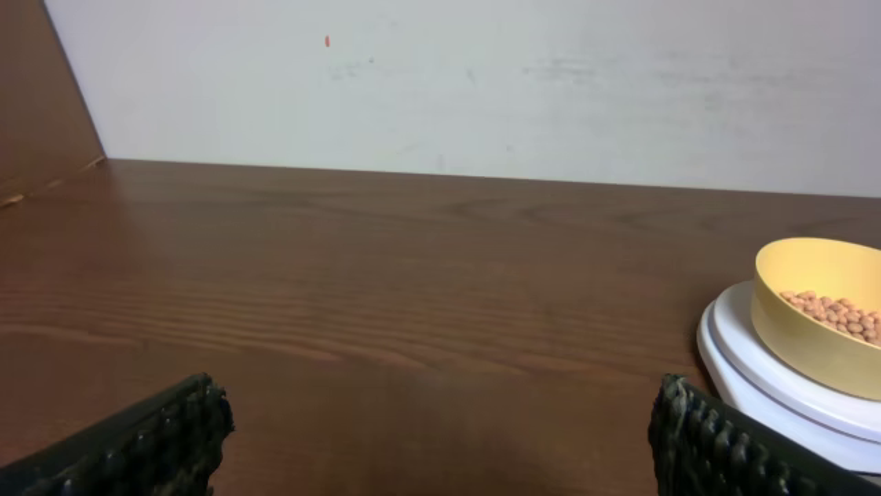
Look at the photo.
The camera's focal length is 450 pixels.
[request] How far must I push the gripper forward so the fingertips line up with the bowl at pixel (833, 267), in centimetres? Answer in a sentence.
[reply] The axial distance from the jaws to the bowl at pixel (833, 267) is 20.7 cm.
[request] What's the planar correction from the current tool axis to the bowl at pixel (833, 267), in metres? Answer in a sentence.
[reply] To line the gripper up with the bowl at pixel (833, 267) in its own frame, it should move 0.278 m to the right and 0.079 m down.
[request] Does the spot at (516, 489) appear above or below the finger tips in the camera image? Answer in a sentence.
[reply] In the camera image, the spot at (516, 489) is below the finger tips.
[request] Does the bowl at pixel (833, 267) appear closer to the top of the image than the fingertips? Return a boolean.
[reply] True.
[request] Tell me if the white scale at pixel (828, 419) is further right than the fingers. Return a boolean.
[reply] True
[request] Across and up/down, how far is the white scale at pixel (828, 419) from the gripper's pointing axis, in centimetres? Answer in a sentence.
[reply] The in-plane displacement from the gripper axis to the white scale at pixel (828, 419) amounts to 21.8 cm to the right and 12.4 cm down.
